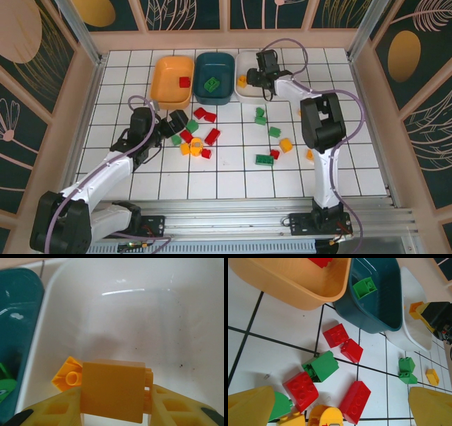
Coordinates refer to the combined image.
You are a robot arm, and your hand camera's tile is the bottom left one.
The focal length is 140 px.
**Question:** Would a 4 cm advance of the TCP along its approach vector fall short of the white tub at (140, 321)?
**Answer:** Yes.

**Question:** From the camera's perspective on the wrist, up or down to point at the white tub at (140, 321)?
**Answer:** Up.

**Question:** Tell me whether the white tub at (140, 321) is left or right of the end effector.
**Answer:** Right.

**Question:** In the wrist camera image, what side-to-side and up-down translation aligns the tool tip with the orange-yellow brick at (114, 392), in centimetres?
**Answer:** Left by 0.1 cm / up by 1.2 cm.

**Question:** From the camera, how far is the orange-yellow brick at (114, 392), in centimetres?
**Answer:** 7.9 cm.

